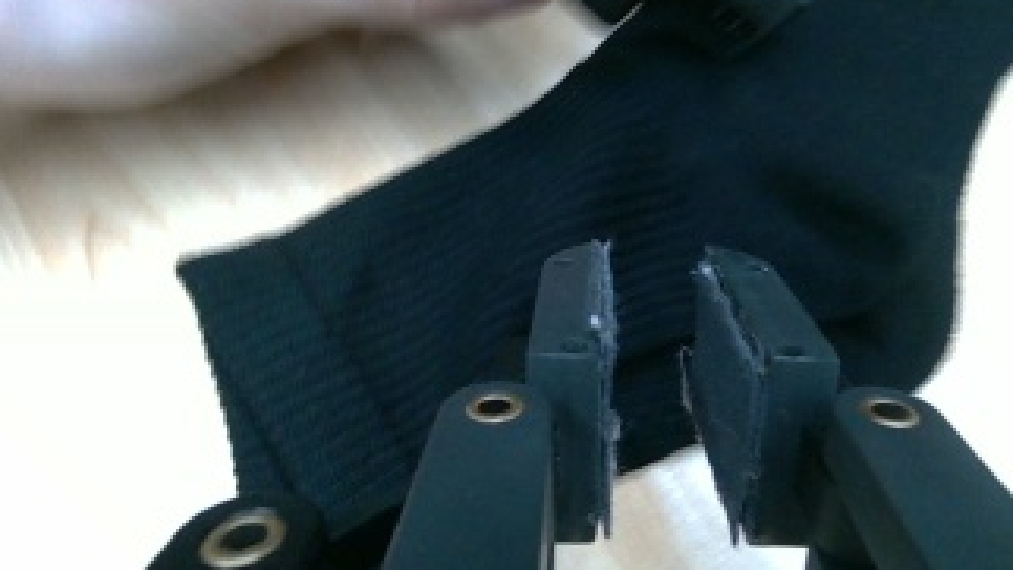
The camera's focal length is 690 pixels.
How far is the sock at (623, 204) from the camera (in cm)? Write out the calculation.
True size ≈ 18.4 cm
Endpoints: (201, 324), (989, 102)
Size in pixels = sqrt((989 - 201)^2 + (324 - 102)^2) = 819 px
Depth = focal length * true size / size in pixels = 690 * 18.4 / 819 = 15.5 cm
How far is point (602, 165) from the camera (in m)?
0.151
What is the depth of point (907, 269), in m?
0.145
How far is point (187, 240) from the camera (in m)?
0.154
